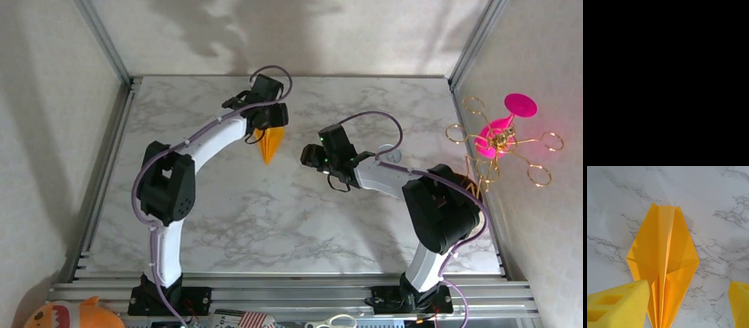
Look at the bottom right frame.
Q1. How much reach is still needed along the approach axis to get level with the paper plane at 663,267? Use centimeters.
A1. Estimated 8 centimeters.

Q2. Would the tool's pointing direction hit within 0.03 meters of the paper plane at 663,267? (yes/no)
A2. no

